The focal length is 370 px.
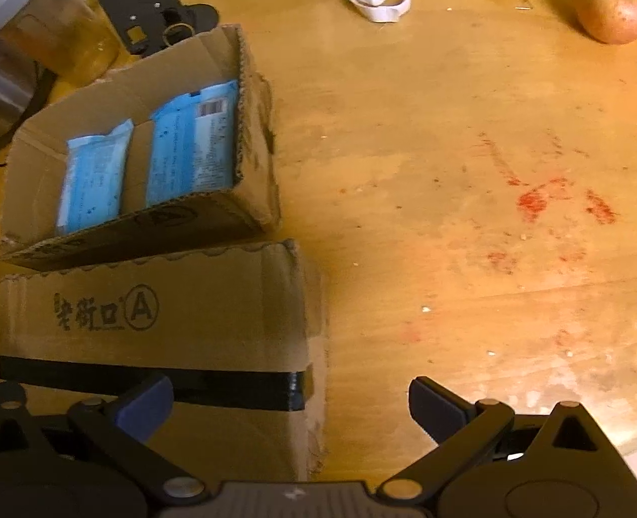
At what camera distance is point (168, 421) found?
158 mm

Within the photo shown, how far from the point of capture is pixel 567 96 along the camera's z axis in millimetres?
242

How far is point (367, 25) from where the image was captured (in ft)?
0.931

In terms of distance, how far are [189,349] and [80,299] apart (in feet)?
0.260

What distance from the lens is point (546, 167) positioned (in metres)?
0.235

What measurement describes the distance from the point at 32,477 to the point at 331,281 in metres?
0.212

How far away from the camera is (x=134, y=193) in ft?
0.934

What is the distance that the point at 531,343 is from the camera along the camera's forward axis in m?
0.215

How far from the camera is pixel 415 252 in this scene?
240 millimetres

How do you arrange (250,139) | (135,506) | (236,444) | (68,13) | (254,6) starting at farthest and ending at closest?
(254,6) → (68,13) → (250,139) → (236,444) → (135,506)

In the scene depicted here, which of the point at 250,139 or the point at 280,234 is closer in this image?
the point at 250,139

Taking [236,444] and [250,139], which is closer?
[236,444]

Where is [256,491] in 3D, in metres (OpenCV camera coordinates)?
(-0.010, 0.038, 0.052)

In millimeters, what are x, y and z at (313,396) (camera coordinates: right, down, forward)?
(-2, 68, 177)

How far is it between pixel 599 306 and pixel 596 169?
0.105 m

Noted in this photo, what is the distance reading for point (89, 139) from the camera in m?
0.292

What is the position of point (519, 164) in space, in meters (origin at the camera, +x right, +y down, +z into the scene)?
(0.147, -0.071, 0.239)

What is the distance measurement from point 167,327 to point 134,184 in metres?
0.176

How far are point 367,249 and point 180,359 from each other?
0.139 m

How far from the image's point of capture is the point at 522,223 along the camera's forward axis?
23.1cm

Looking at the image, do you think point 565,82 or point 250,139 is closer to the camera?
point 250,139

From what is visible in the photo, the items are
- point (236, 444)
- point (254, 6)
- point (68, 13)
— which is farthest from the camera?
point (254, 6)

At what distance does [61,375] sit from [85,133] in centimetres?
23.2
